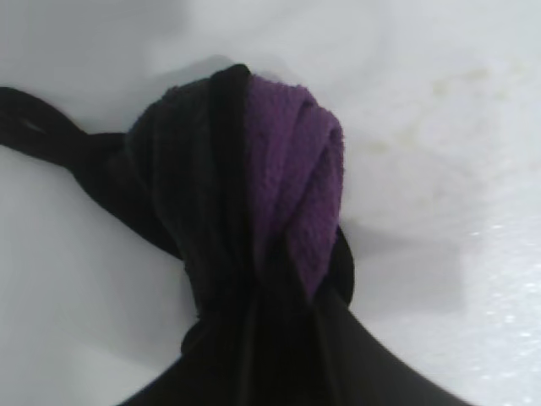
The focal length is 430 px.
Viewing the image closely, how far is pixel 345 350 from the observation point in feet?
0.261

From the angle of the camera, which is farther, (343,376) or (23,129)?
(23,129)

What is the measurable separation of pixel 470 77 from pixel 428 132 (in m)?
0.022

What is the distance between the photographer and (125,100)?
0.150 m

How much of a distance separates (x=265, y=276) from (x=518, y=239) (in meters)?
0.090

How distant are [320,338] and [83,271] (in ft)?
0.346

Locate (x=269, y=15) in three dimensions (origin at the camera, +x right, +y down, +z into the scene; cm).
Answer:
(-0.1, -5.9, 14.5)

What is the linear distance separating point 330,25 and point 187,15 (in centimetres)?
4.8

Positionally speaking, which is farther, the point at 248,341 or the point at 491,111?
the point at 491,111

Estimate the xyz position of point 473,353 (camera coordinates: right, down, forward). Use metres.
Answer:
(0.067, 0.053, 0.145)

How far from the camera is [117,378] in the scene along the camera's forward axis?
6.18 inches

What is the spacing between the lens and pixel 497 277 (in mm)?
144

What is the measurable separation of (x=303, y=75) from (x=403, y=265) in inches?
2.82

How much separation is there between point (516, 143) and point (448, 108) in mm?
24

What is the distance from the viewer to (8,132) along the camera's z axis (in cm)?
16.6

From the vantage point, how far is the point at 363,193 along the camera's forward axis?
0.145m

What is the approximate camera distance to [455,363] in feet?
0.479

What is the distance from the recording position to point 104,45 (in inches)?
5.92

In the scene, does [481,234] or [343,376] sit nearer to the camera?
[343,376]

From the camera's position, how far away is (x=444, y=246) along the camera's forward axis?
0.144 meters

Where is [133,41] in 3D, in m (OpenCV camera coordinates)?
(-0.048, -0.052, 0.149)
